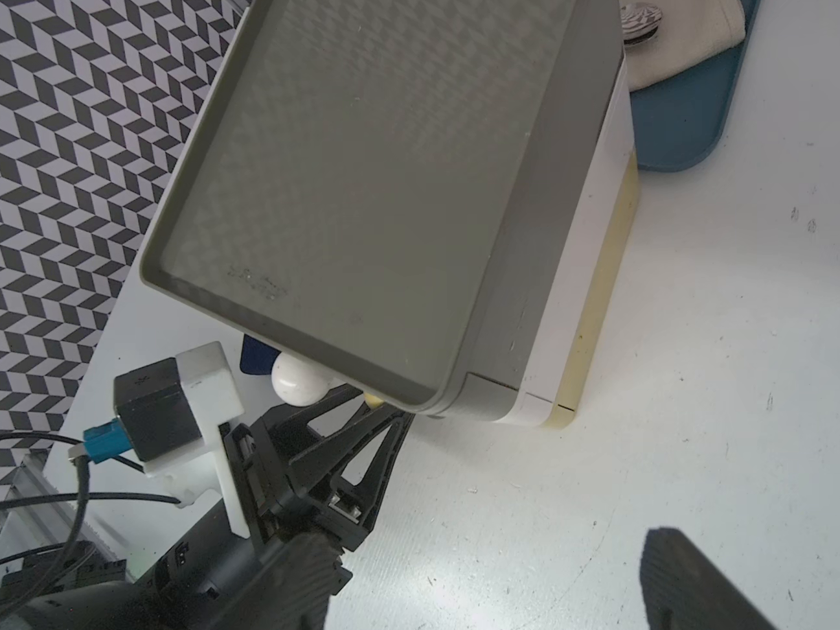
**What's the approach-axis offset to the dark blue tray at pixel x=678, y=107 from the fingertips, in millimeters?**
321

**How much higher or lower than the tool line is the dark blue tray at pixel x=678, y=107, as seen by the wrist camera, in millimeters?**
61 up

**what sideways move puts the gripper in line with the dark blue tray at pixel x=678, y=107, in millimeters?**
177 to the right

